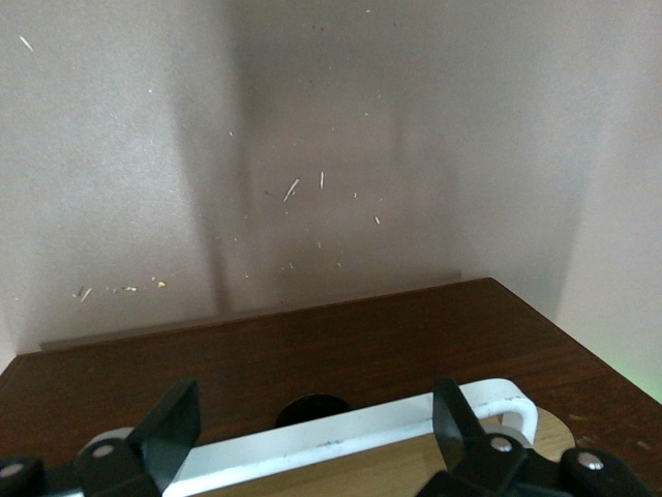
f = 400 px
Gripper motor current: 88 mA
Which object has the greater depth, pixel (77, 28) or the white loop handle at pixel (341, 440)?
pixel (77, 28)
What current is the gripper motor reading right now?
The gripper motor current reads 88 mA.
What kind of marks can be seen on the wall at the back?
The wall has scattered small pale scratches and chips on it.
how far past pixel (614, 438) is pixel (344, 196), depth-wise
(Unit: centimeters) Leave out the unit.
9.2
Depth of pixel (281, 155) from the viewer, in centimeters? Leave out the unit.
25.0
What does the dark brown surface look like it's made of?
It looks like wood, or a material with a wood-like finish.
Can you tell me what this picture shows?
Black gripper parts reach in at the bottom near a white bar with a curved end, above a light tan piece and a dark brown surface that sits against a scuffed, pale wall.
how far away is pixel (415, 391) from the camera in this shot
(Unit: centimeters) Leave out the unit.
20.9
